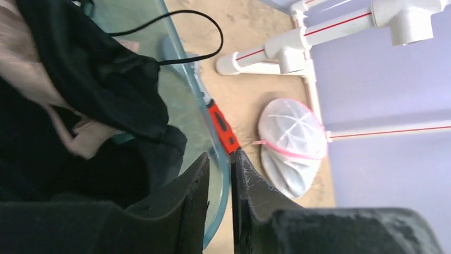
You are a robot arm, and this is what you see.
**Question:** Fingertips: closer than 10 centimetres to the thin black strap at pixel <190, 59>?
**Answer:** no

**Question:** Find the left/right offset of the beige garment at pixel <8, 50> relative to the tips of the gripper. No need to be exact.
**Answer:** left by 15 centimetres

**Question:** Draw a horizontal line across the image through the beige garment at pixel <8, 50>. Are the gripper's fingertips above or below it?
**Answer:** below

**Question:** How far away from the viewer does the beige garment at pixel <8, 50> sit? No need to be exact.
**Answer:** approx. 18 centimetres

